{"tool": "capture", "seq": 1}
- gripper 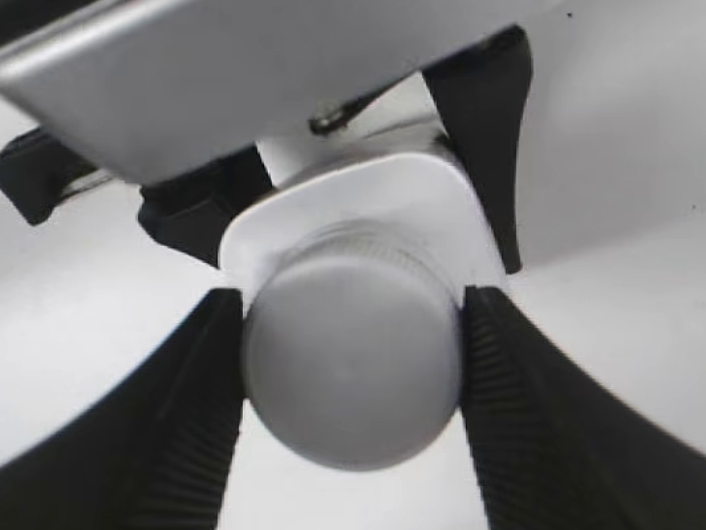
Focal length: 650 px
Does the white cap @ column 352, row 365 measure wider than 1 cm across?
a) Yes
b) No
a
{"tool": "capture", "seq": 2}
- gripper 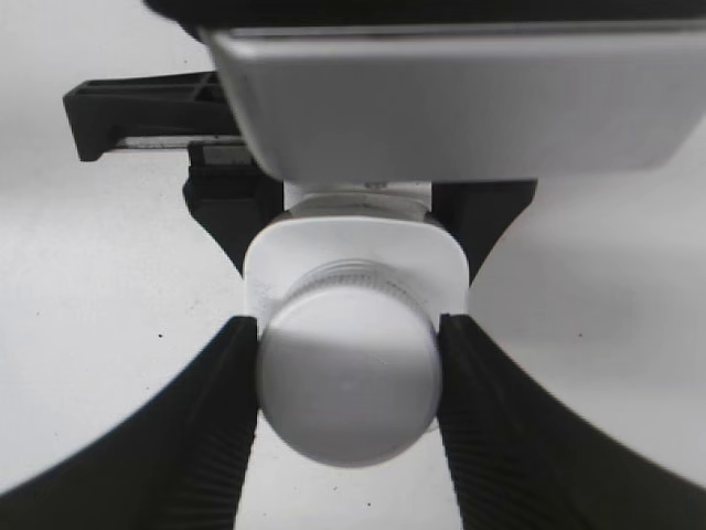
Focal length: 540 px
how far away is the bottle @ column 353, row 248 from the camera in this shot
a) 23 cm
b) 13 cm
b
